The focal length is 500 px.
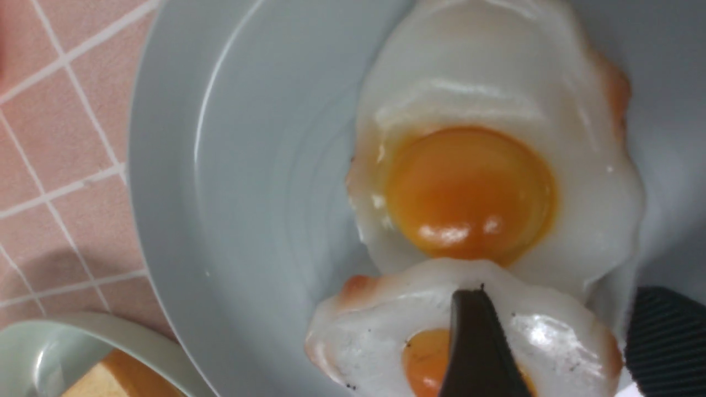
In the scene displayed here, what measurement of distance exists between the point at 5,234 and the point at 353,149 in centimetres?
18.1

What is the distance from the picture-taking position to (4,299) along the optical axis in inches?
9.61

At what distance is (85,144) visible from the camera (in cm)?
18.1

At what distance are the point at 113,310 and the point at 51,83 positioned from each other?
0.094 metres

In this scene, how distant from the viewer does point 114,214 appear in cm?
18.9

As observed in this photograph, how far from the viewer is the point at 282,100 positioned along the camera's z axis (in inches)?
5.48

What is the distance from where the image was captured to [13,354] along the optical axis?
23.9 centimetres

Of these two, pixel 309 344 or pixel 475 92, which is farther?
pixel 309 344

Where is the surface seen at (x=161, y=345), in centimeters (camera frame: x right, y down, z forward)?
(-7.6, 5.2, 19.0)

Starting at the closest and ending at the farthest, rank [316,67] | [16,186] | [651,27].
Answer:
[651,27]
[316,67]
[16,186]

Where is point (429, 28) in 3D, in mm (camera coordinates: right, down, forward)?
(14, -39, 110)

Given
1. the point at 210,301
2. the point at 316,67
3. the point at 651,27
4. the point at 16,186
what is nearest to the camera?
the point at 651,27

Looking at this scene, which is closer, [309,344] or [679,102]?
[679,102]

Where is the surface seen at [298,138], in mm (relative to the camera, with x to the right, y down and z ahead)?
(-19, -20, 142)

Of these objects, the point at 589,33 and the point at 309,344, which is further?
the point at 309,344

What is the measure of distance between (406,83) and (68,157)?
0.140 meters

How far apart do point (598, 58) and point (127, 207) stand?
160 mm

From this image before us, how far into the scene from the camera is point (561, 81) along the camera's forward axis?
0.103 meters

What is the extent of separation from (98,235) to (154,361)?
0.055 meters

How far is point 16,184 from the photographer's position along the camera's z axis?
206mm

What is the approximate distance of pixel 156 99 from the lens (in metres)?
0.136

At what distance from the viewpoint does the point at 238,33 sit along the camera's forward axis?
133mm

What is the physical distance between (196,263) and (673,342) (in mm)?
131
